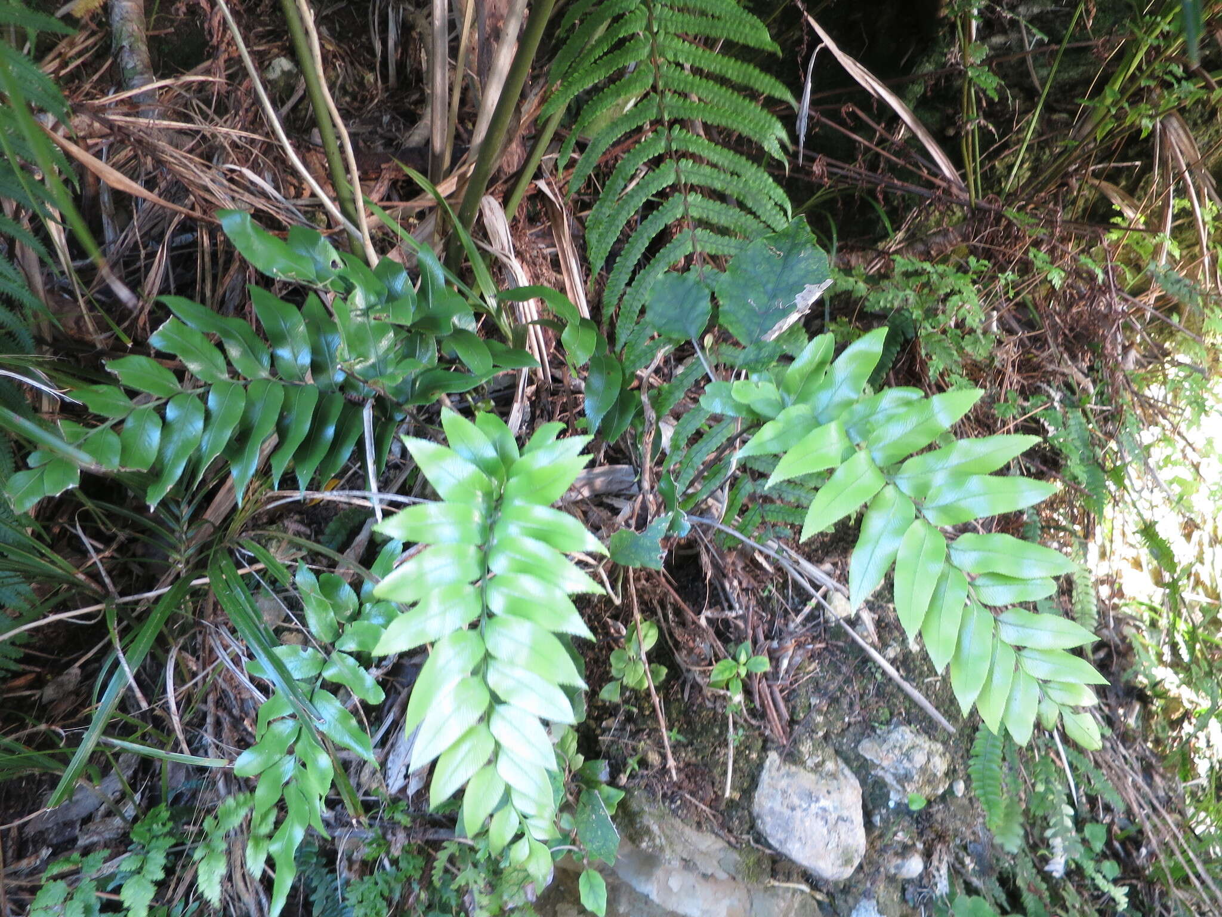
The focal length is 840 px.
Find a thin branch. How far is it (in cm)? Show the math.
Pixel: (838, 619)
Edges: (690, 516), (953, 726)
Apparent size = sqrt((953 - 690)^2 + (726 - 516)^2) = 337 px
True size ≈ 27.0 cm
Distance from the camera = focal length * true size / apparent size = 840 * 27.0 / 337 = 67.3 cm
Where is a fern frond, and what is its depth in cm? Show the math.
Pixel: (995, 788)
Edges: (980, 725), (1012, 852)
Apparent size = sqrt((1012 - 980)^2 + (852 - 725)^2) = 131 px
True size ≈ 10.8 cm
Distance from the camera = focal length * true size / apparent size = 840 * 10.8 / 131 = 69.3 cm
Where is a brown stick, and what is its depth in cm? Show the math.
Pixel: (650, 677)
Edges: (628, 568), (675, 778)
Apparent size = sqrt((675 - 628)^2 + (778 - 568)^2) = 215 px
True size ≈ 17.5 cm
Distance from the camera = focal length * true size / apparent size = 840 * 17.5 / 215 = 68.4 cm
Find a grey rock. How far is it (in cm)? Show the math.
Pixel: (812, 812)
Edges: (775, 752), (846, 878)
Apparent size = sqrt((846 - 775)^2 + (878 - 752)^2) = 145 px
True size ≈ 11.7 cm
Distance from the camera = focal length * true size / apparent size = 840 * 11.7 / 145 = 67.8 cm
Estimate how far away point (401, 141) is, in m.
0.75
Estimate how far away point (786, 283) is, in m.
0.53
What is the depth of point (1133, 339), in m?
0.83
